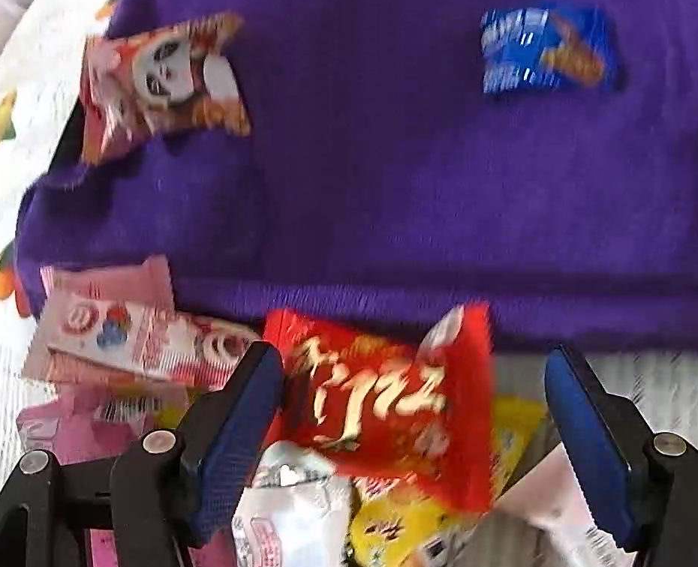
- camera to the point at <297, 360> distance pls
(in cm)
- About 12.6 cm.
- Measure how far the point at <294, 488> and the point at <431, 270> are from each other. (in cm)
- Just about 9.0 cm.
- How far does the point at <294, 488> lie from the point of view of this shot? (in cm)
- Close to 14.0 cm.
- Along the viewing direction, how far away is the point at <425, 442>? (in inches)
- Somewhere near 4.4 in.
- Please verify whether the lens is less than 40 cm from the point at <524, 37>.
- Yes.
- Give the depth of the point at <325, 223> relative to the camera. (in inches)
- Around 7.1 in.
